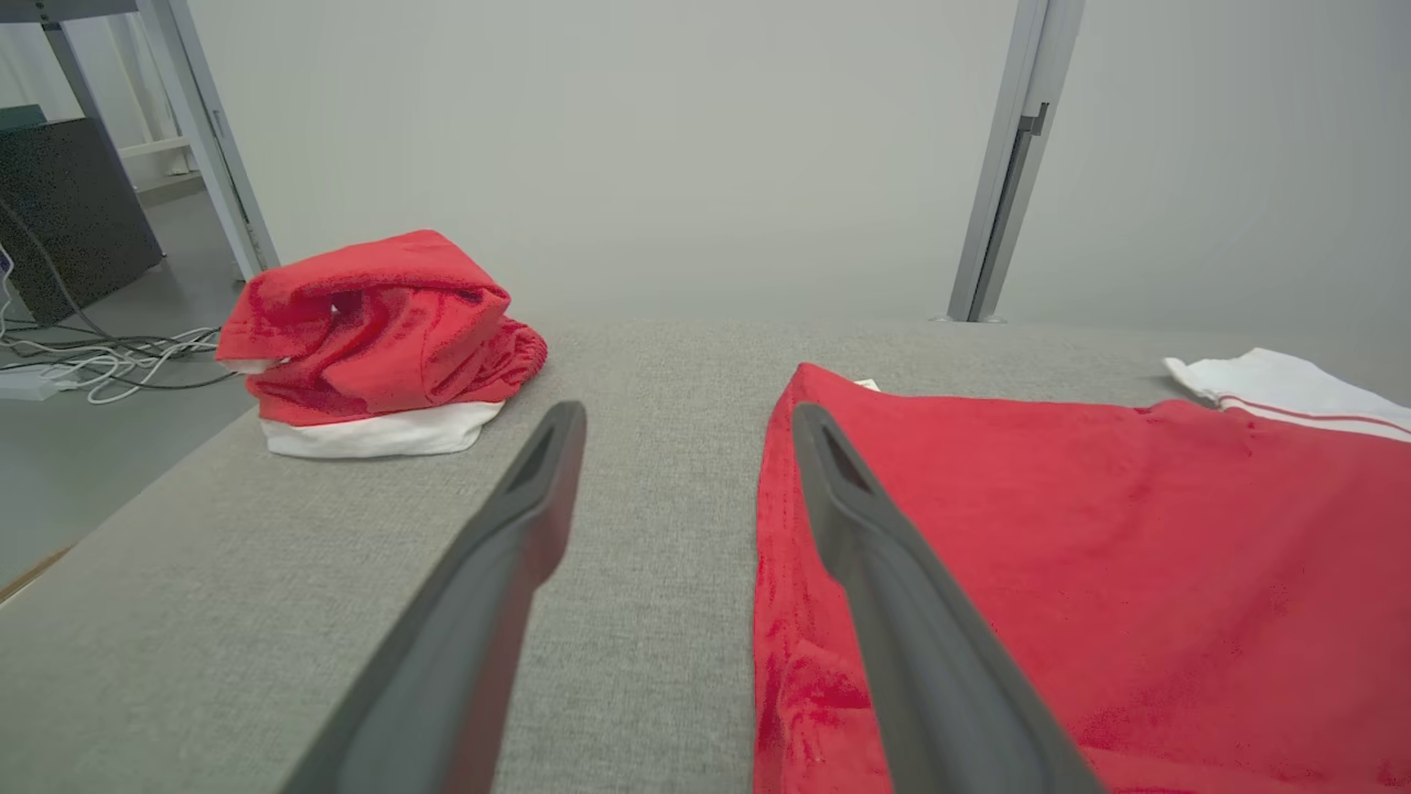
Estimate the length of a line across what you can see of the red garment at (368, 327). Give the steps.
Real size ≈ 14.5 cm
Edges: (218, 346), (504, 311)
Size in pixels = sqrt((504 - 218)^2 + (346 - 311)^2) = 288 px
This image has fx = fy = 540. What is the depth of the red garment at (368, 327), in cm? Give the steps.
Depth = focal length * real size / size in pixels = 540 * 14.5 / 288 = 27.2 cm
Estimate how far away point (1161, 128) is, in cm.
58.3
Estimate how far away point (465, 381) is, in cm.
29.6
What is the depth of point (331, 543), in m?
0.242
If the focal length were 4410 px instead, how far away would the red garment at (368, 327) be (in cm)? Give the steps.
Depth = focal length * real size / size in pixels = 4410 * 14.5 / 288 = 222.0 cm
